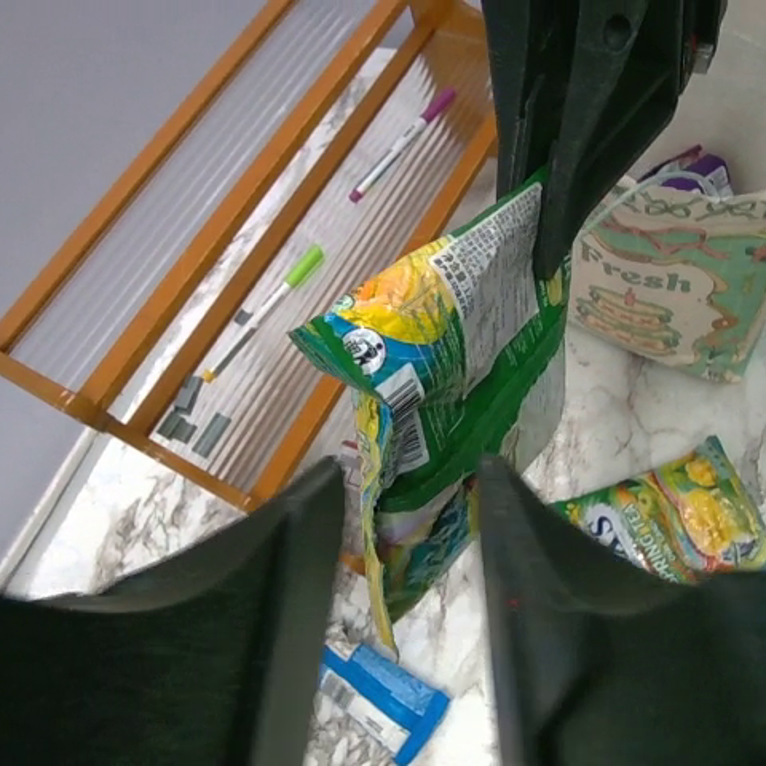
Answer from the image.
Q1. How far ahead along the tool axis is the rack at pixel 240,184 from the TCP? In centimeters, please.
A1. Roughly 25.6 centimeters

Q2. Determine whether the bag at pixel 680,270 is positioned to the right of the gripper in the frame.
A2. Yep

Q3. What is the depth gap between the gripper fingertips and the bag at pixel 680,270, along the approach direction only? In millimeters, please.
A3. Roughly 253 millimeters

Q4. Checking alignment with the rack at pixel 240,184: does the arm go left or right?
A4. Left

